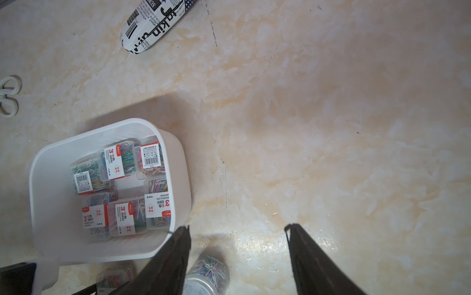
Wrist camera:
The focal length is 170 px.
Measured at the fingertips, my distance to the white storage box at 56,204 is 36.4cm.
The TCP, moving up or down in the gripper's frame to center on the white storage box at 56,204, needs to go 12.2cm down.
